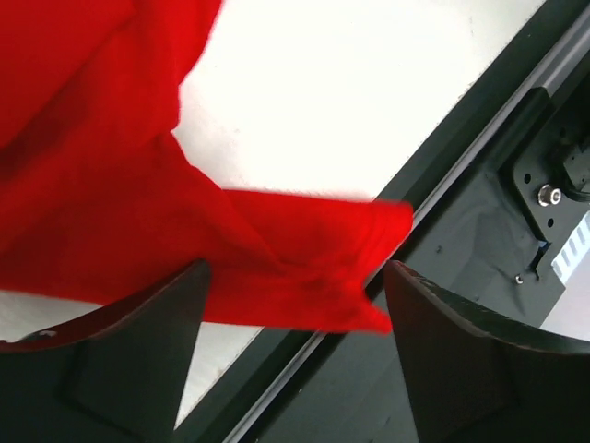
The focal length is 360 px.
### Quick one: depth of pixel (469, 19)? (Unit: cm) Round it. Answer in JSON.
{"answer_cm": 19}

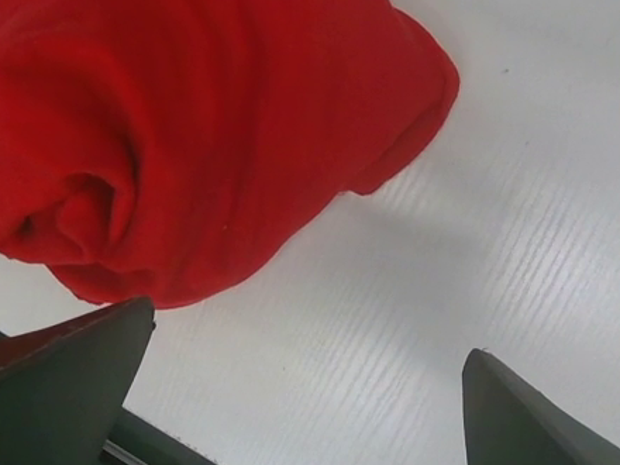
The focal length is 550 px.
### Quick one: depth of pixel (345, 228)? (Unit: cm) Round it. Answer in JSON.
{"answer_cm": 30}

